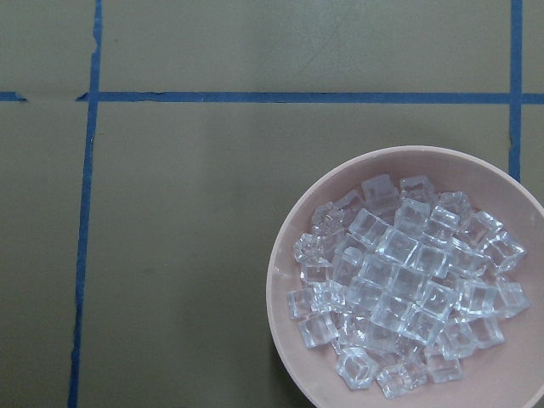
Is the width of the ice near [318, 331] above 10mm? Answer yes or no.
Yes.
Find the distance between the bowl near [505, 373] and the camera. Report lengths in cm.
~28.4cm.
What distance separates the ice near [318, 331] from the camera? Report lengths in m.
~0.312m.
